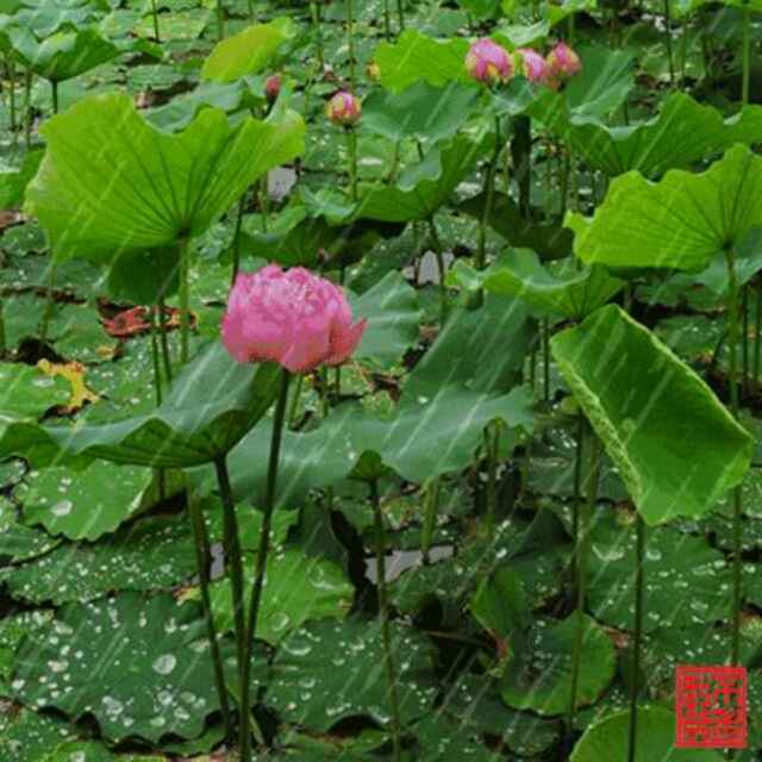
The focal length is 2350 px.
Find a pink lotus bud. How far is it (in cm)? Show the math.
Location: (289, 319)
Edge pixels: (226, 310), (362, 332)
Size in pixels = √((362 - 226)² + (332 - 310)²) = 138 px
Actual size ≈ 16.6 cm
Depth = focal length × actual size / size in pixels = 2350 × 16.6 / 138 = 282.7 cm
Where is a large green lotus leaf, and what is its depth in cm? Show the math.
Location: (148, 175)
Edge pixels: (26, 199), (303, 142)
Size in pixels = √((303 - 26)² + (199 - 142)²) = 283 px
Actual size ≈ 39.4 cm
Depth = focal length × actual size / size in pixels = 2350 × 39.4 / 283 = 327.2 cm
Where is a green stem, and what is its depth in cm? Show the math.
Location: (736, 407)
Edge pixels: (729, 247), (736, 661)
Size in pixels = √((736 - 729)² + (661 - 247)²) = 414 px
Actual size ≈ 57.2 cm
Depth = focal length × actual size / size in pixels = 2350 × 57.2 / 414 = 324.7 cm
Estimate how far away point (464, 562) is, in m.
3.803
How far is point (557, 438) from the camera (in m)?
4.203
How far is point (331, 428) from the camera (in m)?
3.073
